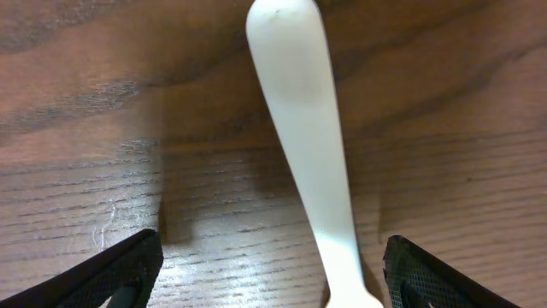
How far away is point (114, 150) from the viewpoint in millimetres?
93

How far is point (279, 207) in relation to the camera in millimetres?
100

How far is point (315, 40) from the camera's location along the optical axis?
0.09 metres

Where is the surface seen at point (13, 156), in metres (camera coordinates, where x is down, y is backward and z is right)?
(0.001, -0.092, -0.087)

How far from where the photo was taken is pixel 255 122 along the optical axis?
9.3 cm

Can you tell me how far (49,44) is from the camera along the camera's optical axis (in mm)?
85

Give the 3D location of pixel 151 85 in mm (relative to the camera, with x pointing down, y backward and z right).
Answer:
(-22, -88, -38)

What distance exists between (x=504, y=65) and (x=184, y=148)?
4.35 inches

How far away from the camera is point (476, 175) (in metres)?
0.10

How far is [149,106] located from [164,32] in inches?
0.92

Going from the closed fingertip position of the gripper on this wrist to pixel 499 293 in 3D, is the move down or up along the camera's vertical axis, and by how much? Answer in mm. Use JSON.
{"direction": "down", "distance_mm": 23}

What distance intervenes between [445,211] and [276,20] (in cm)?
9.1

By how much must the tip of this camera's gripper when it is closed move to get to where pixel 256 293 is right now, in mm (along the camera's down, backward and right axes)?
(20, -14, -5)

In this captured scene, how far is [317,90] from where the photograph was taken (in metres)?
0.09

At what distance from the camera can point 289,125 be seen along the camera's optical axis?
9.2 centimetres

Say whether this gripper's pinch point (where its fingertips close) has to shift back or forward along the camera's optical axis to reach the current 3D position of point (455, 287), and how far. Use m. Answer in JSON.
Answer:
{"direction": "back", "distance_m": 0.034}

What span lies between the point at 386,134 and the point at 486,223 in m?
0.06

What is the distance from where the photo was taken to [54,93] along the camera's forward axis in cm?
8.8

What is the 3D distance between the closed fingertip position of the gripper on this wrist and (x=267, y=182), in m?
0.03

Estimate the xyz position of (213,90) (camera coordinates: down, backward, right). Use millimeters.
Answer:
(-20, -90, -19)

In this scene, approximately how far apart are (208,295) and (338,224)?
0.190 feet

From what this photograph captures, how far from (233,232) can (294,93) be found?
54mm
